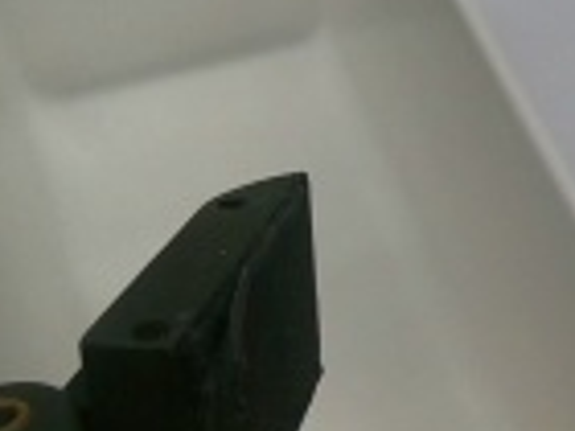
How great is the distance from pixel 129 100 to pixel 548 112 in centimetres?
12.4

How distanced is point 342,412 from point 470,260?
52 mm

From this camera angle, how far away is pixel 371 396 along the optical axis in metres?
0.229

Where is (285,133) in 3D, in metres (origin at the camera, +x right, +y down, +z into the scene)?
(0.001, -0.024, 0.269)

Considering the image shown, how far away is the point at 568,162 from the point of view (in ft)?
0.844

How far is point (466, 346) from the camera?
0.231 meters

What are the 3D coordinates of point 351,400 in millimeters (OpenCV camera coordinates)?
(17, 47, 230)

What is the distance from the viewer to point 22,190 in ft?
0.810

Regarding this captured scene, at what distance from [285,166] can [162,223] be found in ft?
0.122

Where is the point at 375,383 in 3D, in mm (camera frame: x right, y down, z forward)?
(23, 43, 231)

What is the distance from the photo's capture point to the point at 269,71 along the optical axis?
0.916 ft

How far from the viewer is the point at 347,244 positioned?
0.822 feet

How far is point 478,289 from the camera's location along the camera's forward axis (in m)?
0.231

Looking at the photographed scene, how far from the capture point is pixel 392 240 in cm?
25.0

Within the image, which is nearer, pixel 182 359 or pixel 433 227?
pixel 182 359

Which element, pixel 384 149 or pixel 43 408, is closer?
pixel 43 408

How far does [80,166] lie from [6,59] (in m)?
0.033

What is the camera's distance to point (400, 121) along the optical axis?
251 millimetres

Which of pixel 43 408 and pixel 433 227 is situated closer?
pixel 43 408

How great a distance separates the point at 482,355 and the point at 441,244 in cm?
3.6

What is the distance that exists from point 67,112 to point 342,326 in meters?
0.103
